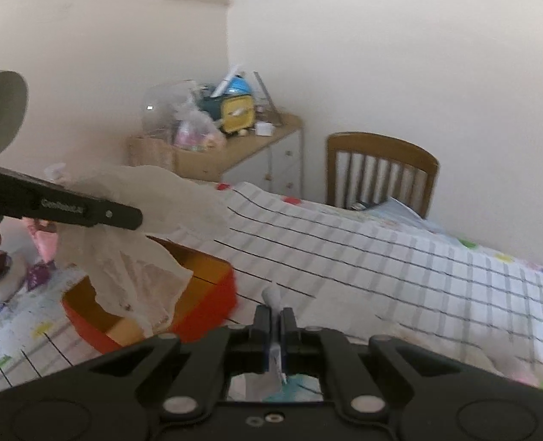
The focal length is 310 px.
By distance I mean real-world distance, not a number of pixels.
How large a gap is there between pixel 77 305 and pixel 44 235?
0.30m

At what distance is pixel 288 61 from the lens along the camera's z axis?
1.19 m

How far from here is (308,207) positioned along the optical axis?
671mm

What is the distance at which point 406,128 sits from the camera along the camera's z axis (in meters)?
1.10

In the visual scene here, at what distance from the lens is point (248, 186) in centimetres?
69.8

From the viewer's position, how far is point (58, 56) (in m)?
0.62

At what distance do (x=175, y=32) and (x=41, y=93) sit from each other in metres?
0.56

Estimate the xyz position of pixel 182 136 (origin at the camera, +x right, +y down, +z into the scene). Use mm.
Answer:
(-255, -244, 874)

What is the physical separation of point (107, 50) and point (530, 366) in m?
1.18

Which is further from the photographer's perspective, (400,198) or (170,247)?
(400,198)

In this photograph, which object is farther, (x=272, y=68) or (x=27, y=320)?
(x=272, y=68)

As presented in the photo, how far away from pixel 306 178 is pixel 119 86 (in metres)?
0.87

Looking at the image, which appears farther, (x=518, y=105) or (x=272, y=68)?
(x=272, y=68)

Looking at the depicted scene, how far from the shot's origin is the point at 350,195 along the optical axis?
4.218 ft

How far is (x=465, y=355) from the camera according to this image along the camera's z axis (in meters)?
0.32

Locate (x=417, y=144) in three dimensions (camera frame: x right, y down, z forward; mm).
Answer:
(557, -296, 1112)

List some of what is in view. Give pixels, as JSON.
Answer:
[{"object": "white scrap", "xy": [274, 296]}]

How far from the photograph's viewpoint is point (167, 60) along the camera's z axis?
0.98 m
